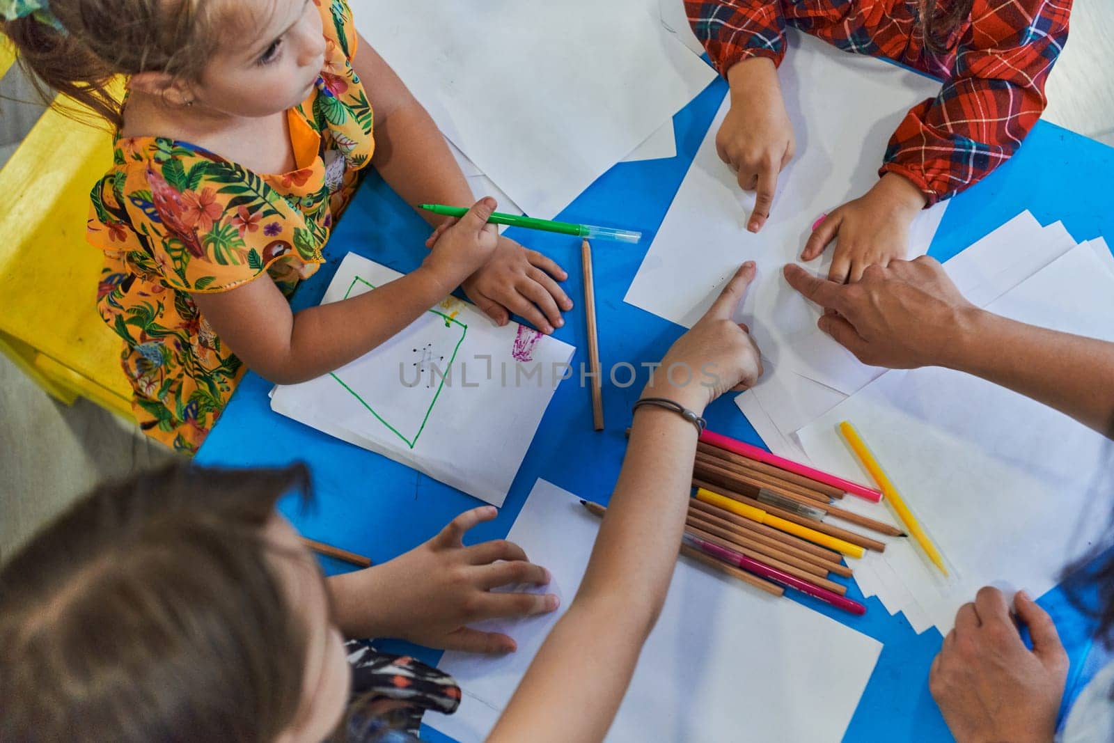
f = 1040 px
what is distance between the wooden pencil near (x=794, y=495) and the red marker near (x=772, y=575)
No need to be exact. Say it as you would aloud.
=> seven centimetres
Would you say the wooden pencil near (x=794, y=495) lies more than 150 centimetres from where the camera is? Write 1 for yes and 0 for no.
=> 0
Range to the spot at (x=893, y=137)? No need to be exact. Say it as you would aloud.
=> ninety-one centimetres
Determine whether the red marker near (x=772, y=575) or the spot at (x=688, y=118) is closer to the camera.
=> the red marker near (x=772, y=575)
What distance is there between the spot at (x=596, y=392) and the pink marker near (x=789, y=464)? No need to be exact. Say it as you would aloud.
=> seventeen centimetres
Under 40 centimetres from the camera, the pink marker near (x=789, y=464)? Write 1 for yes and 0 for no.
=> 0
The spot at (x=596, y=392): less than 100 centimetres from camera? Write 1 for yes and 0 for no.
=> 1
